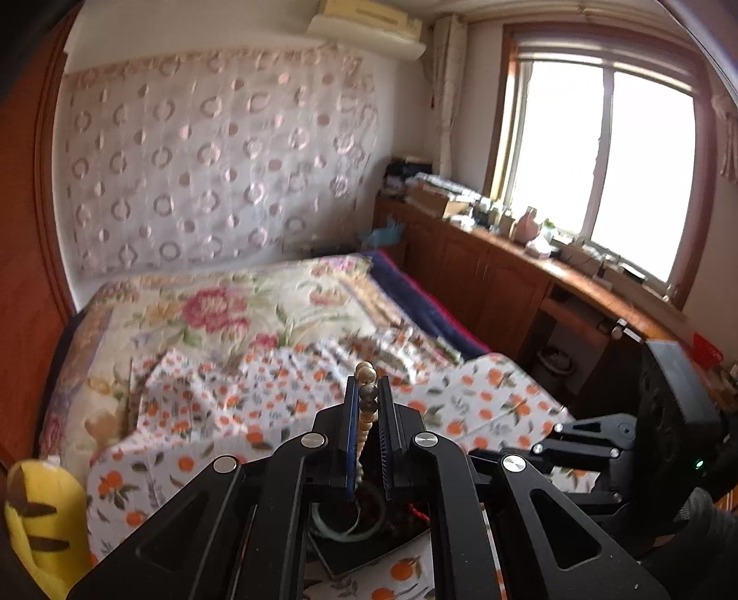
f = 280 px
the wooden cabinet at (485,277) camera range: 146 centimeters.
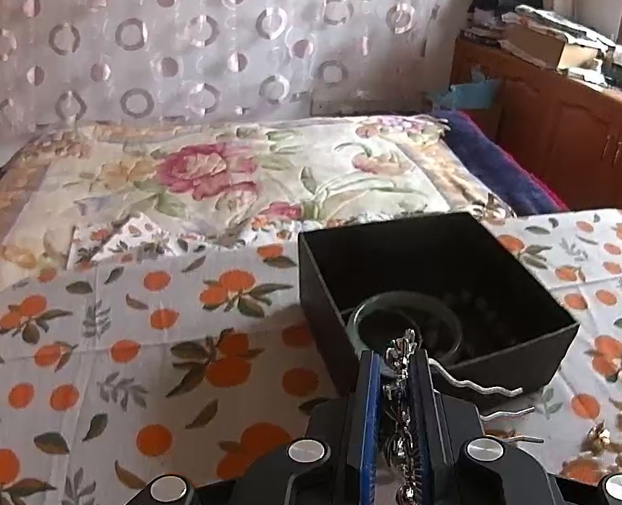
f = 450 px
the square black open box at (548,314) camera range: 23 centimeters.
